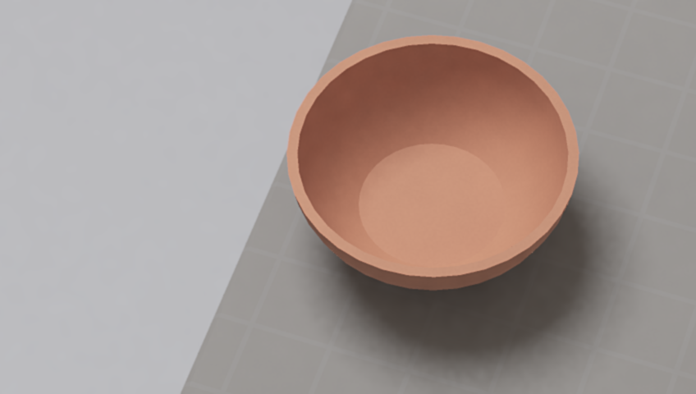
spatial distance the point at [49, 264] to the bowl at pixel [432, 161]:
108 cm
point-to-point distance the point at [299, 85]–the point at [615, 39]:
111 cm
depth reading for the bowl at pixel [432, 161]:
84 cm
the point at [516, 192] depth estimate:
83 cm
camera depth of the point at [318, 64]:
198 cm
front-most of the point at [615, 39], the point at [299, 85]:
The point at [615, 39]
measured depth of the point at [285, 118]:
196 cm
